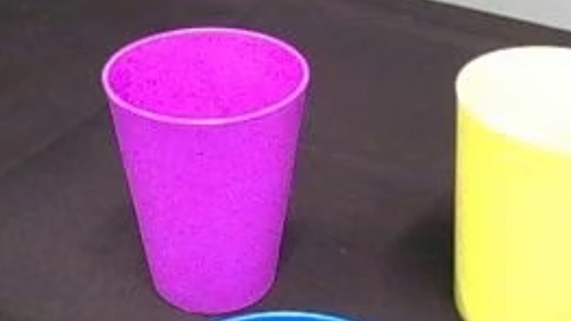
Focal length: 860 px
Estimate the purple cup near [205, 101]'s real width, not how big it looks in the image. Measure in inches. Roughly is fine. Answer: 2 in
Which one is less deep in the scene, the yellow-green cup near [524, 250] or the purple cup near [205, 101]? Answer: The yellow-green cup
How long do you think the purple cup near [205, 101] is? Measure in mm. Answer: 96 mm
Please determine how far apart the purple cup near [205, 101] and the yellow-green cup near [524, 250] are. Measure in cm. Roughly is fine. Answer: 12 cm
